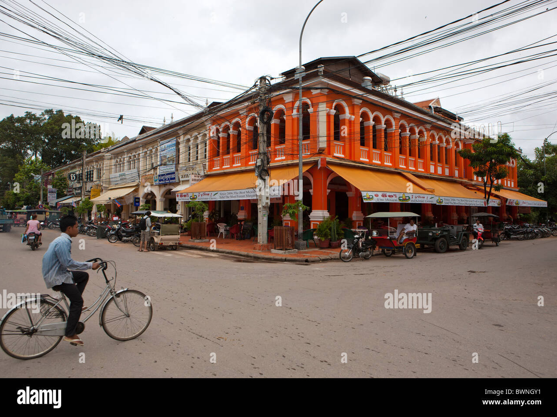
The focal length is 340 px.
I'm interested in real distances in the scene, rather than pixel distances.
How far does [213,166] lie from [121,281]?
1685cm

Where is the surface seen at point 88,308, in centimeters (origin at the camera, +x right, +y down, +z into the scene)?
(-242, 128, 436)

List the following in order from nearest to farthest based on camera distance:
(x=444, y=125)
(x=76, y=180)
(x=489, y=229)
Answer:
(x=489, y=229), (x=444, y=125), (x=76, y=180)

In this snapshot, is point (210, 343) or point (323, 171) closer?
point (210, 343)

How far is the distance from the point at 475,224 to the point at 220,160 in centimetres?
1690

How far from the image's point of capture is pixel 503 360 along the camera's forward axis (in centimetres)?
408

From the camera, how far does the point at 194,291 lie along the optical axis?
7.59m

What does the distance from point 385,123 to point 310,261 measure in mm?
12443

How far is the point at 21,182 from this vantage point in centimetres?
5542

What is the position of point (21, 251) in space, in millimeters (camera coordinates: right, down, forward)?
(-11907, 1970, 15836)

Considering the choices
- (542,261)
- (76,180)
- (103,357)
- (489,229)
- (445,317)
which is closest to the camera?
(103,357)

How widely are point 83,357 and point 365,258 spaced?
39.2ft

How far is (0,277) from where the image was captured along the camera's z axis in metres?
9.13

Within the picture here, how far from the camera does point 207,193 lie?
2009cm

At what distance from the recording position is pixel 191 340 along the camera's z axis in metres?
4.56

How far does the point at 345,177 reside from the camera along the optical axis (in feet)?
55.7

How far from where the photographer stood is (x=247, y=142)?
2191 centimetres

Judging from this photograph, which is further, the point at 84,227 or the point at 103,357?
the point at 84,227

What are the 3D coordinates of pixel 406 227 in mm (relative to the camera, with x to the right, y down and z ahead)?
(5638, 839, 15091)

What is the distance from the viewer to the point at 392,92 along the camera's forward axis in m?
26.9

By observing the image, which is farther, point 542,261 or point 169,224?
point 169,224

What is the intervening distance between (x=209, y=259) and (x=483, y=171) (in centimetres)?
2073

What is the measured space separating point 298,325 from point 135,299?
2.42 metres
